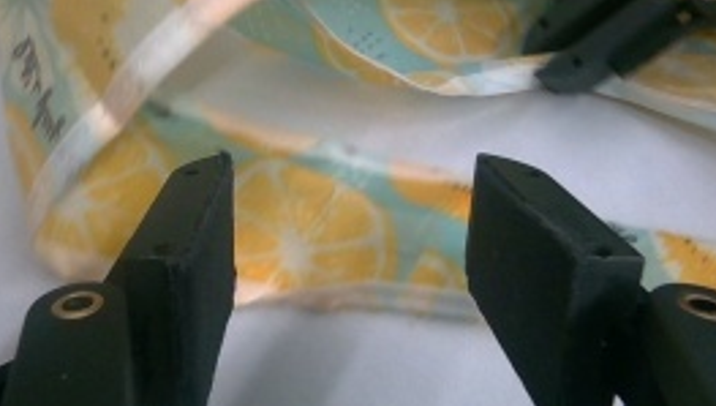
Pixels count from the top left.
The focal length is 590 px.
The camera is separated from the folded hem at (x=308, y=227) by 15 cm.
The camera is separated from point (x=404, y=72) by 18 cm.
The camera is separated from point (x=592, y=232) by 8 cm.
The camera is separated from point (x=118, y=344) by 6 cm.
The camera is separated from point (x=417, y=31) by 19 cm.
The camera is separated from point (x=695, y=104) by 20 cm.
